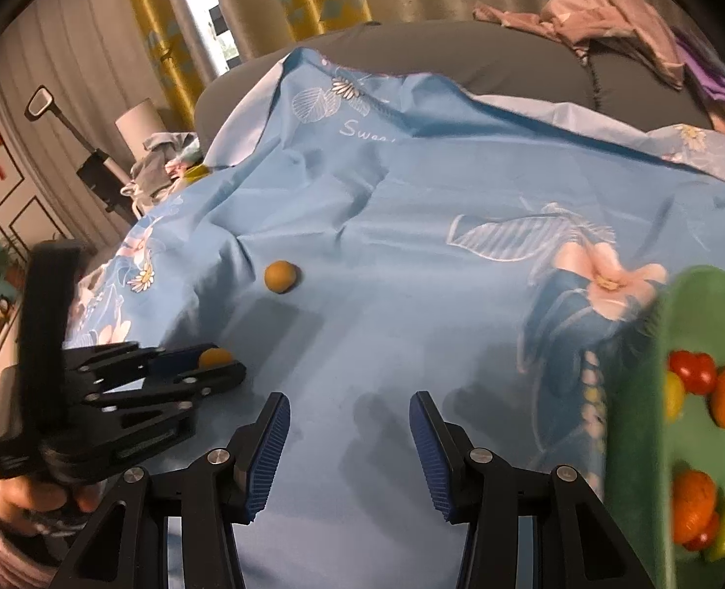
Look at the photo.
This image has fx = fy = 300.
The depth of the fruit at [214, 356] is 19cm.
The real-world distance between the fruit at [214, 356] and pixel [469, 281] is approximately 18cm.
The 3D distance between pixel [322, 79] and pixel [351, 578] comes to 58cm.
